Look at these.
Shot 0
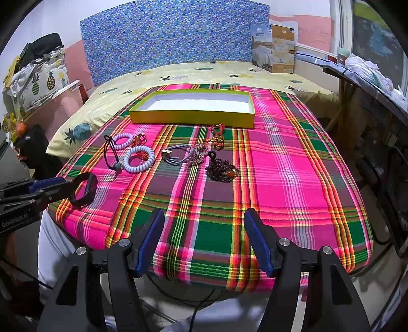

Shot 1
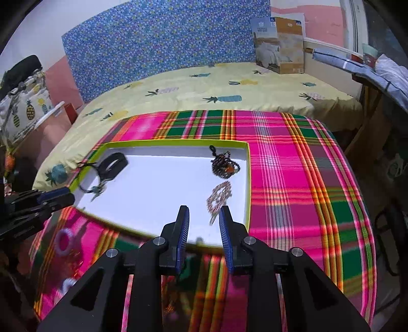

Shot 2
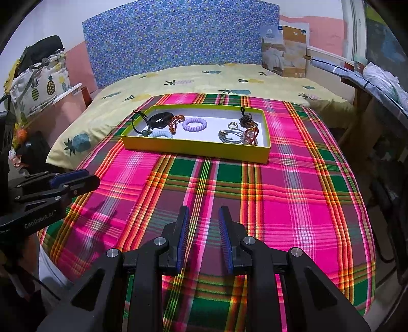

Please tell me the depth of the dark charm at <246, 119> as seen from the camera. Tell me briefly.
About 12.4 inches.
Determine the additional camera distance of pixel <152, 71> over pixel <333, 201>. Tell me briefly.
40.6 inches behind.
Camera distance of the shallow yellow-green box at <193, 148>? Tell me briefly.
I'd say 10.0 inches.
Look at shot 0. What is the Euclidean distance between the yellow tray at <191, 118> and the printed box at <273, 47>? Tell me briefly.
It comes to 54.3 inches.
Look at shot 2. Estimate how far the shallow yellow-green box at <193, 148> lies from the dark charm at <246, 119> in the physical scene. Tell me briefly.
About 5.6 inches apart.
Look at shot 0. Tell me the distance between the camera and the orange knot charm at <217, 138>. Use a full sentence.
The camera is 10.7 inches from the orange knot charm at <217, 138>.
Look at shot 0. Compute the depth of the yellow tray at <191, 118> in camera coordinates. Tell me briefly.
That's 11.9 inches.
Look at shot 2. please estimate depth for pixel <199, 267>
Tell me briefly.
Estimated at 5.6 inches.
